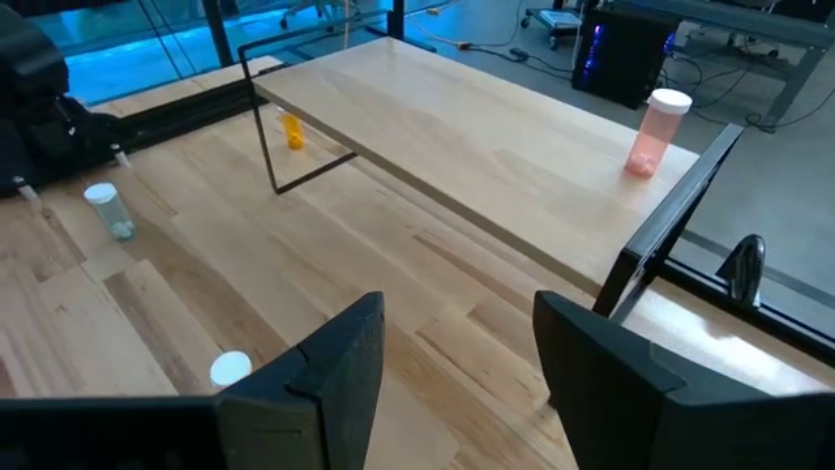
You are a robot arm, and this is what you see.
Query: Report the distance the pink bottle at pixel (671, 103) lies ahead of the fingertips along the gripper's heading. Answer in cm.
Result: 21 centimeters.
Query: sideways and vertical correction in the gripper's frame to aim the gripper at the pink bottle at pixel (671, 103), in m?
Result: Right by 0.16 meters / up by 0.04 meters.
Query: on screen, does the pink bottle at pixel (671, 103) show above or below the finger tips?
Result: Above.
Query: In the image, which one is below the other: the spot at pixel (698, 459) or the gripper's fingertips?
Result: The spot at pixel (698, 459).
